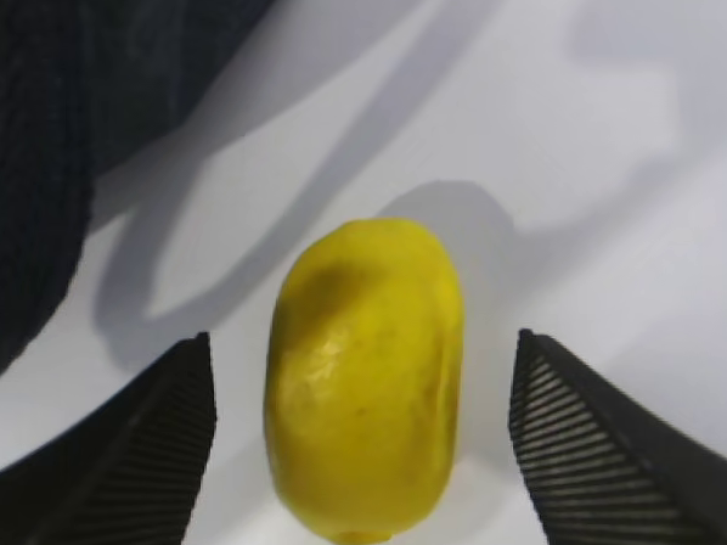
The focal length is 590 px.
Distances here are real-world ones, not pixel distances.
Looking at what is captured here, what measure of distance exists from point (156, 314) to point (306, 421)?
8.1 centimetres

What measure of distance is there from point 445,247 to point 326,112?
0.198 feet

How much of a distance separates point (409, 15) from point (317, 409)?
0.464 ft

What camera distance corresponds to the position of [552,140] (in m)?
0.178

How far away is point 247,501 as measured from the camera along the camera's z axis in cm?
16.0

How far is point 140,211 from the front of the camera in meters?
0.189

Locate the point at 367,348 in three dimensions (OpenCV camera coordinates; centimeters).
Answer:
(0.1, 1.5, 12.0)

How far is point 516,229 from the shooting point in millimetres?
172

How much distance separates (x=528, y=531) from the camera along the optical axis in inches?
5.87

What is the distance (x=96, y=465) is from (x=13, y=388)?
12.3 centimetres

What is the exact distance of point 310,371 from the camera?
0.390 feet

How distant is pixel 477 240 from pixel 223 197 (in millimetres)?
80

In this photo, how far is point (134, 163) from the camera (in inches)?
7.64

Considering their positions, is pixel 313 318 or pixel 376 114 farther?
pixel 376 114

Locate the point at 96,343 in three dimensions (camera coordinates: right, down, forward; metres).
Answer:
(-0.079, 0.021, 0.178)

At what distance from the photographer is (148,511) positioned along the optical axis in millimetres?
90

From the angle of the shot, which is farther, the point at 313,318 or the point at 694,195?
the point at 694,195

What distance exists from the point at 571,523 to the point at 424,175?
0.362ft

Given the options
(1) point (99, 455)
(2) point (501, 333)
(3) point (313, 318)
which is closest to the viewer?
(1) point (99, 455)

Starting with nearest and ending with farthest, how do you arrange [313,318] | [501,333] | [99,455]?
1. [99,455]
2. [313,318]
3. [501,333]

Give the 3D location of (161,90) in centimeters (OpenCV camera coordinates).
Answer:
(-5.3, -4.7, 15.4)

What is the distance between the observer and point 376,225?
138mm

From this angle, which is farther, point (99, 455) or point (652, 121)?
point (652, 121)
